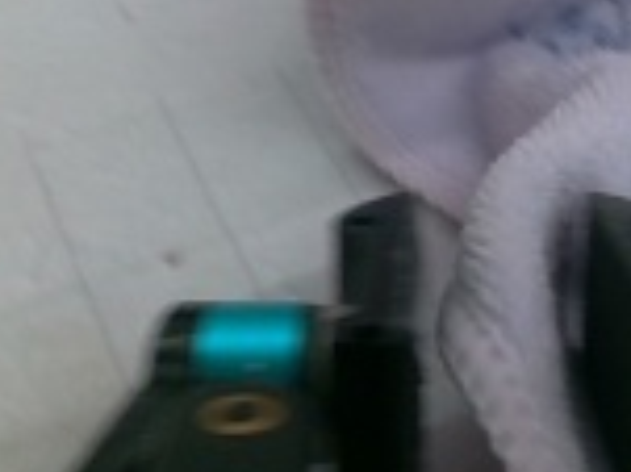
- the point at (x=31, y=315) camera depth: 5 in
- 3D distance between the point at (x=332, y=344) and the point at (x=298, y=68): 3 in
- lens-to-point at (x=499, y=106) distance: 5 in
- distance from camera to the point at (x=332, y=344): 3 in
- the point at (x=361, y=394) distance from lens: 3 in
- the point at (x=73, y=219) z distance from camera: 5 in
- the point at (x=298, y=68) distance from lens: 6 in
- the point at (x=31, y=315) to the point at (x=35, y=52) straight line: 2 in
